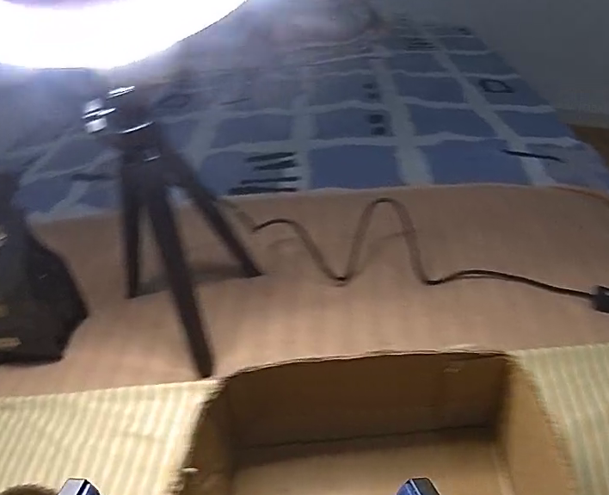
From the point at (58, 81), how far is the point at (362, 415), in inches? 45.6 in
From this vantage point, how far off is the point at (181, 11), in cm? 28.0 cm
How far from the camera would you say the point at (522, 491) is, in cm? 23.7 cm
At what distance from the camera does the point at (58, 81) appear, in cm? 113.3 cm
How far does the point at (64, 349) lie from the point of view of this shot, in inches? 15.5 in
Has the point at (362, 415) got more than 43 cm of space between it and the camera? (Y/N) N
